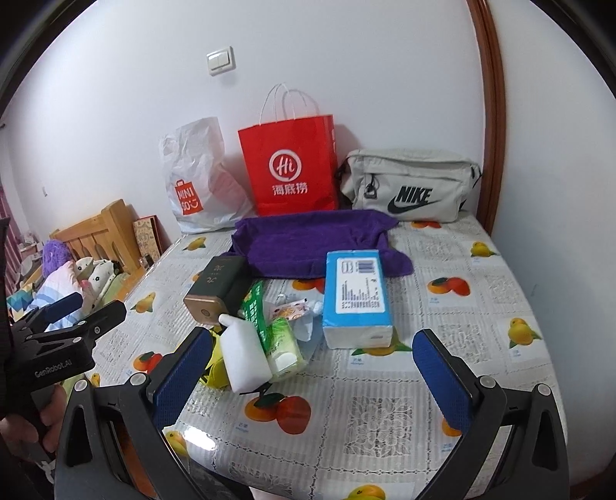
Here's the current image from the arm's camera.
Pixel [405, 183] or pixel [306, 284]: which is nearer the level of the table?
pixel [306, 284]
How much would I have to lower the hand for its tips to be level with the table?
184 millimetres
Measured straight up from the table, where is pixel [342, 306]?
58 millimetres
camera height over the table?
290 millimetres
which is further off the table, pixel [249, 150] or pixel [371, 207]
pixel [249, 150]
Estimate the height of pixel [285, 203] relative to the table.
50 millimetres
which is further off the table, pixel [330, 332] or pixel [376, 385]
pixel [330, 332]
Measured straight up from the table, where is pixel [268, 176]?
130 millimetres
